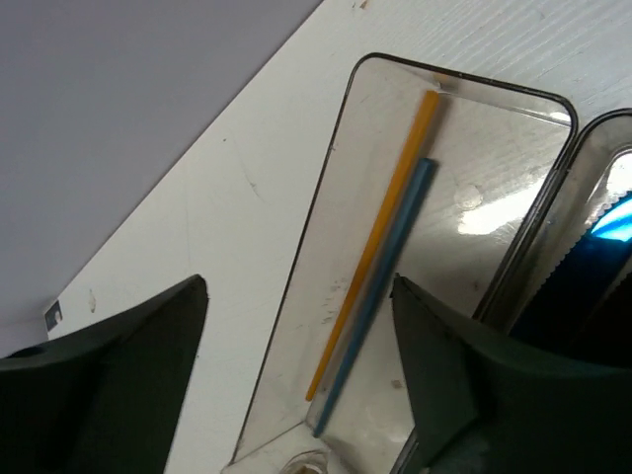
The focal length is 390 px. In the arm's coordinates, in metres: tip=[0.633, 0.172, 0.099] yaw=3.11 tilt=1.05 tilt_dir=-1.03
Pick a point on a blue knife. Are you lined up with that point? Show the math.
Blue knife: at (614, 216)
Spot straight below the gripper: (401, 267)
Error right in the image ~ 0.089 m
Error up in the image ~ 0.029 m
Image right, in the arm's axes = (cos(yaw), sin(yaw)) = (cos(3.11), sin(3.11)) = (-1.000, 0.032)
Image up, in the arm's axes = (-sin(yaw), cos(yaw)) = (-0.032, -1.000)
Move = error right * image right + error up * image up = 0.089 * (-1.000, 0.032) + 0.029 * (-0.032, -1.000) = (-0.090, -0.026) m
New position = tip + move = (0.633, 0.172) + (-0.090, -0.026) = (0.543, 0.146) m
Length of the move = sqrt((-0.090)**2 + (-0.026)**2) = 0.094 m
Lined up (within 0.02 m)? 0.094 >= 0.02, so no
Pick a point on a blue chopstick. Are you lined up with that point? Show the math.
Blue chopstick: at (372, 297)
Spot straight below the gripper: (401, 267)
Error right in the image ~ -0.017 m
Error up in the image ~ -0.018 m
Image right, in the arm's axes = (cos(yaw), sin(yaw)) = (cos(3.11), sin(3.11)) = (-1.000, 0.032)
Image up, in the arm's axes = (-sin(yaw), cos(yaw)) = (-0.032, -1.000)
Move = error right * image right + error up * image up = -0.017 * (-1.000, 0.032) + (-0.018) * (-0.032, -1.000) = (0.018, 0.017) m
New position = tip + move = (0.633, 0.172) + (0.018, 0.017) = (0.651, 0.189) m
Length of the move = sqrt(0.018**2 + 0.017**2) = 0.025 m
Lined up (within 0.02 m)? 0.025 >= 0.02, so no
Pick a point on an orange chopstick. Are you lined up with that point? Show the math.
Orange chopstick: at (370, 248)
Spot straight below the gripper: (401, 267)
Error right in the image ~ -0.017 m
Error up in the image ~ 0.009 m
Image right, in the arm's axes = (cos(yaw), sin(yaw)) = (cos(3.11), sin(3.11)) = (-1.000, 0.032)
Image up, in the arm's axes = (-sin(yaw), cos(yaw)) = (-0.032, -1.000)
Move = error right * image right + error up * image up = -0.017 * (-1.000, 0.032) + 0.009 * (-0.032, -1.000) = (0.017, -0.010) m
New position = tip + move = (0.633, 0.172) + (0.017, -0.010) = (0.650, 0.162) m
Length of the move = sqrt(0.017**2 + (-0.010)**2) = 0.01972 m
Lined up (within 0.02 m)? 0.01972 < 0.02, so yes
